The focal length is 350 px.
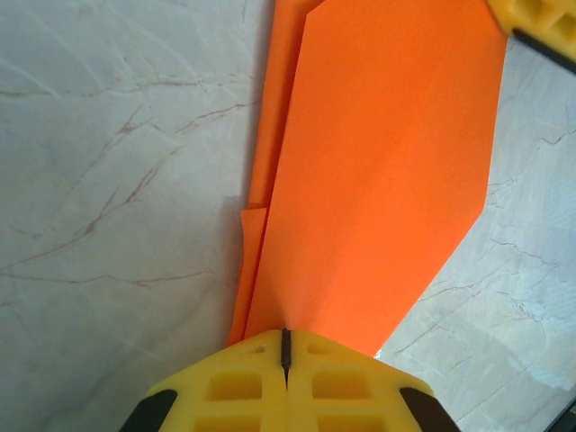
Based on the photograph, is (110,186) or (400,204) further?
(400,204)

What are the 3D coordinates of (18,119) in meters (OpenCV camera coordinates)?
(-0.039, -0.015, 0.052)

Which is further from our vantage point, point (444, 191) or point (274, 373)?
point (444, 191)

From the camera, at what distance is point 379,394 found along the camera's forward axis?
0.200 feet

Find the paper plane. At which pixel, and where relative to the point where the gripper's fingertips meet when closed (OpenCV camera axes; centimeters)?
(387, 162), offset (2.8, -5.0, 0.5)

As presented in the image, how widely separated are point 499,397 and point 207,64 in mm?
246

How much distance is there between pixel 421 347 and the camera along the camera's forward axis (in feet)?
0.46

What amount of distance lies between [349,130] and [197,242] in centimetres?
4.5

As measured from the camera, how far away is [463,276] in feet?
0.48

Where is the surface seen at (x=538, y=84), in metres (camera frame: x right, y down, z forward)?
(0.107, -0.056, 0.146)

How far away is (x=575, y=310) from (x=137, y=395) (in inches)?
12.54

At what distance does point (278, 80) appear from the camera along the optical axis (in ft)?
0.24

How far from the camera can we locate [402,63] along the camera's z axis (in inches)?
3.61

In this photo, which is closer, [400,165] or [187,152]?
[187,152]

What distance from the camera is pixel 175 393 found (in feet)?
0.20

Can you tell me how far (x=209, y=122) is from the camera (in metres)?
0.07

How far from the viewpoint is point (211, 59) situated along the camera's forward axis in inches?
2.62

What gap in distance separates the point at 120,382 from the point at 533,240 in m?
0.20
